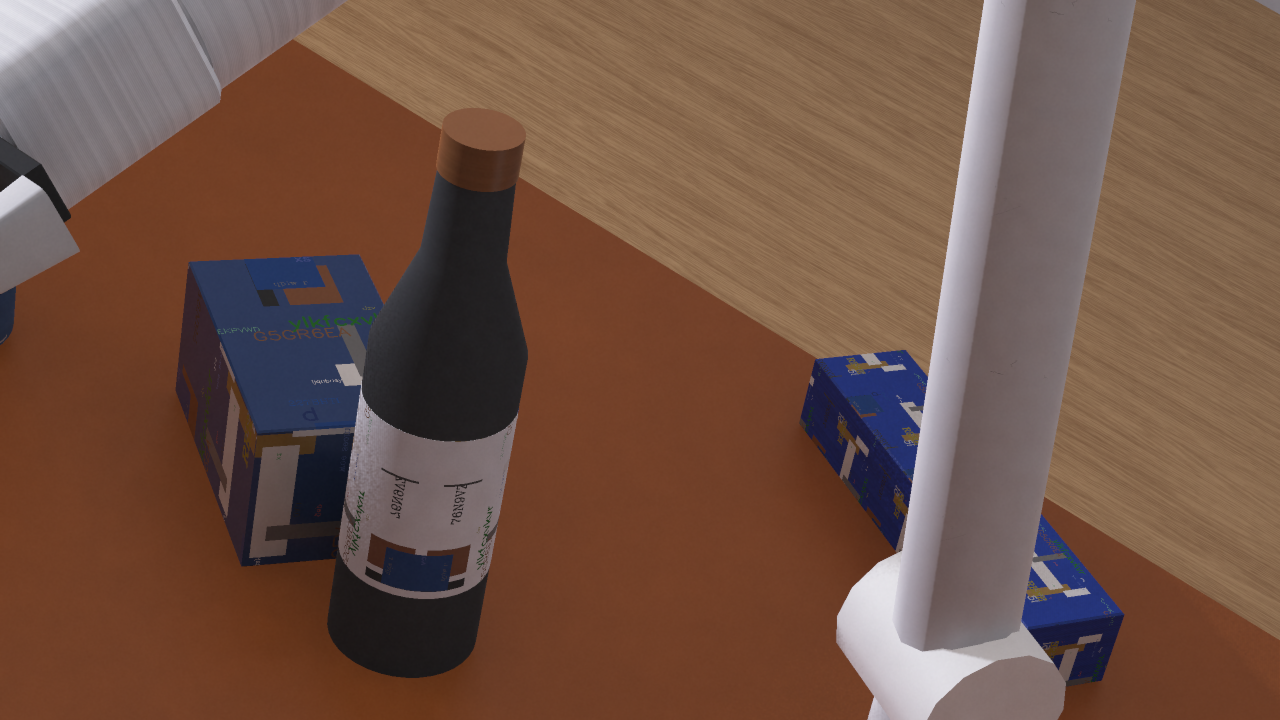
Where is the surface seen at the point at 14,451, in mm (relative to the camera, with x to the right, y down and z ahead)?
(-262, 38, 1180)

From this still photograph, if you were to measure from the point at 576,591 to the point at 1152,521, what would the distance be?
1595 mm

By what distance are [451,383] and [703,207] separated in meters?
2.005

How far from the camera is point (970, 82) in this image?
11.087ft

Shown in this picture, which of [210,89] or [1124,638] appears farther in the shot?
[1124,638]

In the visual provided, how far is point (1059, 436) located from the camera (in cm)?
277.2

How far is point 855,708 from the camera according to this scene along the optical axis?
1137 millimetres

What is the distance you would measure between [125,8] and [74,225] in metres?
0.640

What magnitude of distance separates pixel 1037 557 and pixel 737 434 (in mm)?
167

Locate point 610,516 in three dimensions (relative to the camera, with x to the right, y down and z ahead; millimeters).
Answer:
(-13, 67, 1215)

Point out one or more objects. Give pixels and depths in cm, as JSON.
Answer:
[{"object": "box", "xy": [276, 394], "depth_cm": 112.9}]

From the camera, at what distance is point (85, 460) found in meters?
1.184

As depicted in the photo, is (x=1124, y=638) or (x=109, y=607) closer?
(x=109, y=607)

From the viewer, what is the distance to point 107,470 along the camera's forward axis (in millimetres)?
1181

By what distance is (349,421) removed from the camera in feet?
3.681

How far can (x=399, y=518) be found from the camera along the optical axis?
106.3cm

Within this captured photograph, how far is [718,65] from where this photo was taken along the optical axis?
3301 millimetres

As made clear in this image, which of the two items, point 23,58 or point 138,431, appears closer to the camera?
point 23,58
